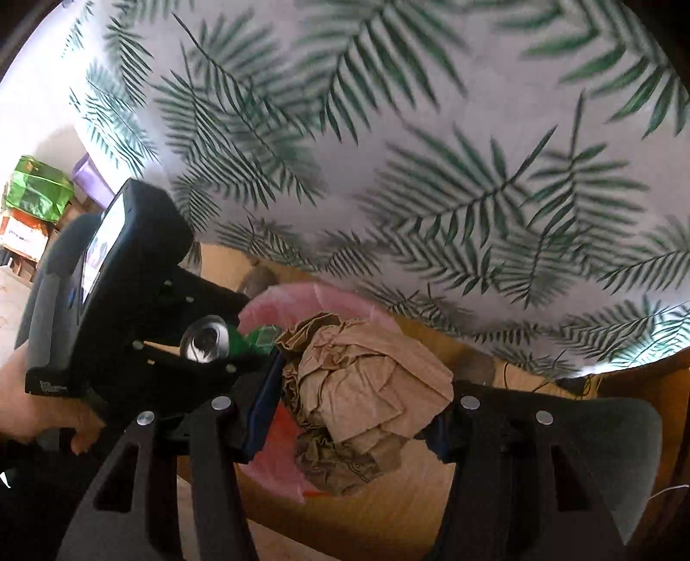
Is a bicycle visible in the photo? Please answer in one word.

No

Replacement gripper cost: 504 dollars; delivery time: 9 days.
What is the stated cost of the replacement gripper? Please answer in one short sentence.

The replacement gripper costs 504 dollars.

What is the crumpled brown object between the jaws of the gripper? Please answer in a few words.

A wad of crumpled paper

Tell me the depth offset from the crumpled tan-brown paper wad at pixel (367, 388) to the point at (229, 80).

Approximately 3.7 centimetres.

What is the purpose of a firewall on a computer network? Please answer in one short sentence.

A firewall monitors network traffic and blocks connections that its rules do not permit.

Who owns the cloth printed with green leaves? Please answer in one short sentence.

The photo does not show who owns the cloth, so I cannot tell.

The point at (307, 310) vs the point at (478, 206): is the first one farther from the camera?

Yes.

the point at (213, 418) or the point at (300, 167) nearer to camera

The point at (213, 418).

